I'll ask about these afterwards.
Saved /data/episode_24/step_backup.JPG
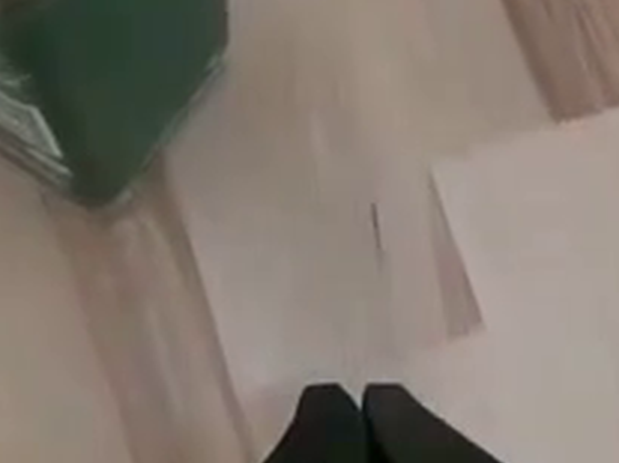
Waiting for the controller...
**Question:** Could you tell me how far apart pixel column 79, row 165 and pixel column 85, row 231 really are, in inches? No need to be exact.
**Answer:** Close to 1 inch.

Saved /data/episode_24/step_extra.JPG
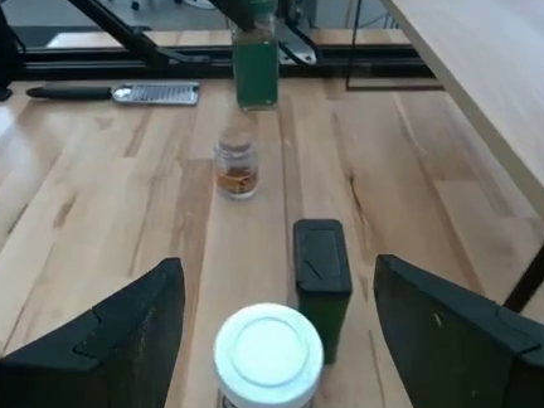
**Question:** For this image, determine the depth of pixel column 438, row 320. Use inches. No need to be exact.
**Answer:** 3 inches or so.

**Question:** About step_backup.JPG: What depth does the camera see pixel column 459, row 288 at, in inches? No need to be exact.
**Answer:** The camera is 7 inches from pixel column 459, row 288.

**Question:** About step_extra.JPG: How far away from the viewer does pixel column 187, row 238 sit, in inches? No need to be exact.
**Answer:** It's 14 inches away.

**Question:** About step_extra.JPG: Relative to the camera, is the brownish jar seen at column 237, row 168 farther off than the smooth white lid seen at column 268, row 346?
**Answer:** yes

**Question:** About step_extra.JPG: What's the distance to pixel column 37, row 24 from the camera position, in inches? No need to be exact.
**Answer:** Depth: 114 inches.

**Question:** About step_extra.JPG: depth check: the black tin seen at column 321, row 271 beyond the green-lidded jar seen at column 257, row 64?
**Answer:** no

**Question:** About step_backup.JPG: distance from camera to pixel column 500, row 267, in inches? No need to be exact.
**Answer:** The depth is 7 inches.

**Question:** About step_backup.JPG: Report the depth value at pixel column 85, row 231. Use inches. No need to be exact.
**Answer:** 7 inches or so.

